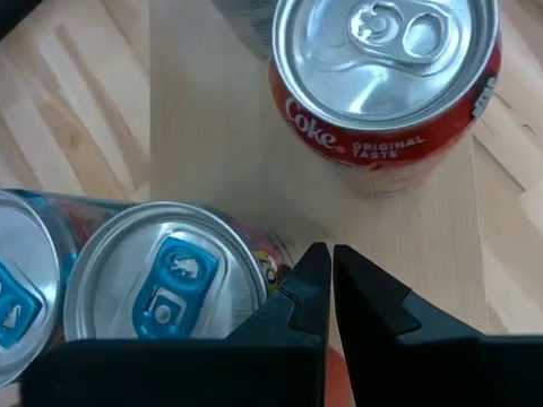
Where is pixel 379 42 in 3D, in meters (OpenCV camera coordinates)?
(0.027, -0.040, 0.088)

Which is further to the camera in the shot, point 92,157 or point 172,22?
point 92,157

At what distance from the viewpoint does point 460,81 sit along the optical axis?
8.3 cm

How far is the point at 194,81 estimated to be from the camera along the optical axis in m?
0.243

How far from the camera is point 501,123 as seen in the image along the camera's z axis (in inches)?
12.46

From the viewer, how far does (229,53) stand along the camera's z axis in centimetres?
23.7

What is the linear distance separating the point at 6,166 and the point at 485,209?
0.545 meters

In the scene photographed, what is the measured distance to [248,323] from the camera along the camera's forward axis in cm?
6.3

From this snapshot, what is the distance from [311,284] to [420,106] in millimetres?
49

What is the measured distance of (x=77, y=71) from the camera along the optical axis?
457 mm

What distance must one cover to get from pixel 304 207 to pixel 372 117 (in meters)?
0.131

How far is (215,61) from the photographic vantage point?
24.0 cm

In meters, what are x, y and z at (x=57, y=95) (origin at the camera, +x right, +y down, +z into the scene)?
(-0.257, -0.131, 0.463)

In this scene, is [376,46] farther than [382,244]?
No

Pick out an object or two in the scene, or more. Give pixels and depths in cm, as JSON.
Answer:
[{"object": "red Coke can", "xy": [385, 79], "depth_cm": 8.7}]

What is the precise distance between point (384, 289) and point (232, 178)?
0.167 m

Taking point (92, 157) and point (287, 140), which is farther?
point (92, 157)

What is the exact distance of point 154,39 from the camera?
25.5cm
